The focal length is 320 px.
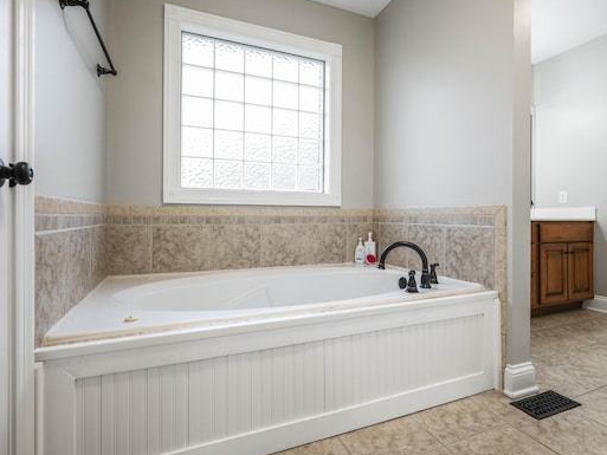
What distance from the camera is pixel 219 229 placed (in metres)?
2.16

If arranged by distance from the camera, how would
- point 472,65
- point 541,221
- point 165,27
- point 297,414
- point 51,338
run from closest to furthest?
point 51,338
point 297,414
point 472,65
point 165,27
point 541,221

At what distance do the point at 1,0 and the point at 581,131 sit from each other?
157 inches

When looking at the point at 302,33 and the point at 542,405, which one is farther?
the point at 302,33

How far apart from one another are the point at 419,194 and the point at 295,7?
1608 millimetres

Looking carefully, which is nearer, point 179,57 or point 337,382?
point 337,382

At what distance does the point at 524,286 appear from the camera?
5.06 ft

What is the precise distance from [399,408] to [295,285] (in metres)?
0.95

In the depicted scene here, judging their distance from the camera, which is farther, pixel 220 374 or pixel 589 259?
pixel 589 259

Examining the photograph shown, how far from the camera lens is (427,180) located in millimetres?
2063

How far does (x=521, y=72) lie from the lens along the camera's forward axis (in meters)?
1.52

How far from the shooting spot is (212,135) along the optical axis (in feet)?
7.38

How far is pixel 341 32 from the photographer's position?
2.50 meters

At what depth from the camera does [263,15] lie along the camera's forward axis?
2267 mm

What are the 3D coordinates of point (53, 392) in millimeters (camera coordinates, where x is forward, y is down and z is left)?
(935, 456, 683)

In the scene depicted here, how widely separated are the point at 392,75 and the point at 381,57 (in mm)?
240

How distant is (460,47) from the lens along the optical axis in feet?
5.96

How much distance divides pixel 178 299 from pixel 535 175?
367 centimetres

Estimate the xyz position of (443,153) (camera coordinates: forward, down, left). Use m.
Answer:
(1.94, -0.46, -0.86)

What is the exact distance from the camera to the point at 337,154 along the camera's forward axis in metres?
2.48

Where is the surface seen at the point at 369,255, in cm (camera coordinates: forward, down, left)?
(243, 22, -51)

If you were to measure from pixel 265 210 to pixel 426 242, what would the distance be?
1100 millimetres

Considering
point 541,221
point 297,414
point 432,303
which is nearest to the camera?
point 297,414
